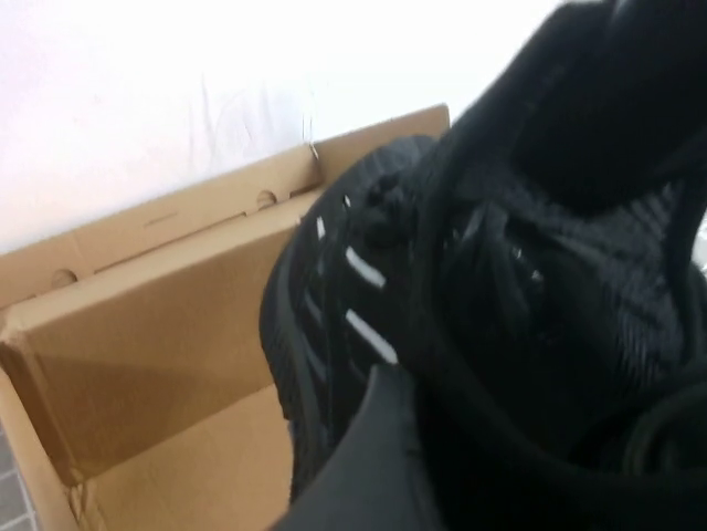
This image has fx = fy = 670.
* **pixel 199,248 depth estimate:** 18 inches
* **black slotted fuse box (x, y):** Black slotted fuse box not visible
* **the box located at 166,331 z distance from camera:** 16 inches
